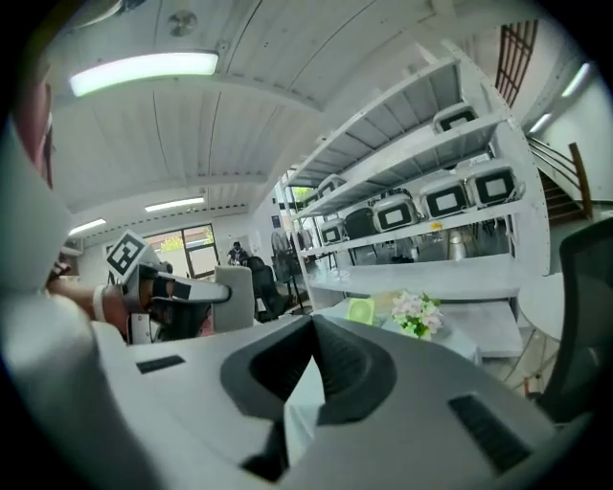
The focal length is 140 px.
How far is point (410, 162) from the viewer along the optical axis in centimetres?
77.7

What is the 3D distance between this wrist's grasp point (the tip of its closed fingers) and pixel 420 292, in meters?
0.954

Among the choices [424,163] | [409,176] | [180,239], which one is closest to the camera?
[424,163]

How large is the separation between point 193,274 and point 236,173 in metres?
2.973

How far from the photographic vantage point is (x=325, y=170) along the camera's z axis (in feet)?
5.199

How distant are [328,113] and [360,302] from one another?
224.2cm

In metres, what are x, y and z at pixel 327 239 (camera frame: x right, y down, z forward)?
(0.153, -0.030, 1.530)

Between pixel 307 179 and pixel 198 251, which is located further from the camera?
pixel 198 251

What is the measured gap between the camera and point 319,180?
180.6 cm

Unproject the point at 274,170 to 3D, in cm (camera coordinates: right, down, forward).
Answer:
(-82.9, -155.5, 288.4)

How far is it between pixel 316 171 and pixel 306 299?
7.761 feet

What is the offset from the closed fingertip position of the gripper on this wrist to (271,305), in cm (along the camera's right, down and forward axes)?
(-48.6, 70.6, 150.9)

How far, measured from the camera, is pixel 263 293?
5.260ft

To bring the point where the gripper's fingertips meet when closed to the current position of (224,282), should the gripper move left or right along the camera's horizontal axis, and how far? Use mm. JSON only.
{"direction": "left", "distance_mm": 121}

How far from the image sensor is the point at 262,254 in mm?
4110

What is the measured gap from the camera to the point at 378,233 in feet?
3.830

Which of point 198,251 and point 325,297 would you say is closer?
point 325,297

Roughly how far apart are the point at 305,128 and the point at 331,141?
1357 mm

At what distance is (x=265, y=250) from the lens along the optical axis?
4.201 meters

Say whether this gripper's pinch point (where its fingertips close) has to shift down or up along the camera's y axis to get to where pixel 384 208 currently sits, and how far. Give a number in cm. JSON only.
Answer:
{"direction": "up", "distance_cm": 31.6}

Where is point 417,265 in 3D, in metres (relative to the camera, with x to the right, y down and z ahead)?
(0.990, 0.219, 1.191)

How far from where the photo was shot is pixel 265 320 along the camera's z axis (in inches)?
60.66

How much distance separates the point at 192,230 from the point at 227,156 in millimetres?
2714

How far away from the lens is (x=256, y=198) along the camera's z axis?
12.324 feet

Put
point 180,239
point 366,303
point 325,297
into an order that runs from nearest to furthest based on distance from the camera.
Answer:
point 366,303 → point 325,297 → point 180,239

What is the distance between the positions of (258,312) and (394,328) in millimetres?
1499

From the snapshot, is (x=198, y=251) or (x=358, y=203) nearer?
(x=358, y=203)
